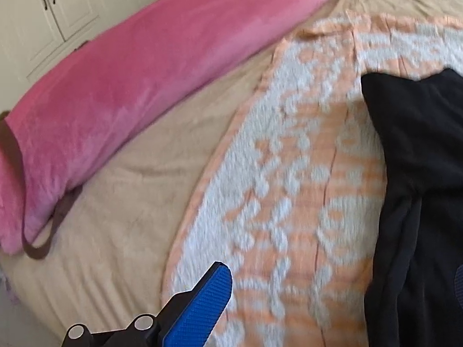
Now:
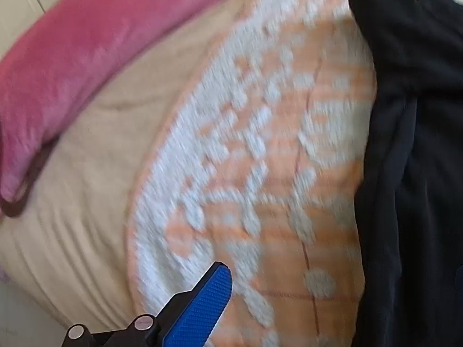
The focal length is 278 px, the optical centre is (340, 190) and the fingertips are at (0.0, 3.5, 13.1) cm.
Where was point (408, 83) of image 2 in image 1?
[414, 184]
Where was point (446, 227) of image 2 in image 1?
[438, 320]
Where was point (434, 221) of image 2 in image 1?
[429, 316]
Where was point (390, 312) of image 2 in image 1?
out of view
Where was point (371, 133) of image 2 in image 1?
[380, 234]
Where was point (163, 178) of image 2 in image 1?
[194, 259]
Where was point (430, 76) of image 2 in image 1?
[434, 177]
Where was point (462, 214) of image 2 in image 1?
[452, 309]
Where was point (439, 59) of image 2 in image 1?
[443, 155]
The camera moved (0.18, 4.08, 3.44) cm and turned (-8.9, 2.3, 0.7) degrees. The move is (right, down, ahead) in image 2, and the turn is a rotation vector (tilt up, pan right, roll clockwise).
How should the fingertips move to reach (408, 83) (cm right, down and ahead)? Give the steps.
Match in image 1: (414, 184)
Lens distortion: too large to triangulate
Estimated depth ≈ 20.1 cm
Right of the camera ≈ 5.3 cm
Down from the camera ≈ -8.3 cm
Offset = (right, down, depth) - fingertips = (5.3, -8.3, 20.1) - (0.0, 3.5, 13.1) = (5.3, -11.8, 7.0) cm
Between the fingers? no
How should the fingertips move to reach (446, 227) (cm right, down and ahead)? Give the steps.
Match in image 1: (438, 320)
Lens distortion: too large to triangulate
Estimated depth ≈ 14.8 cm
Right of the camera ≈ 5.9 cm
Down from the camera ≈ 2.1 cm
Offset = (right, down, depth) - fingertips = (5.9, 2.1, 14.8) - (0.0, 3.5, 13.1) = (5.9, -1.4, 1.7) cm
Between the fingers? no
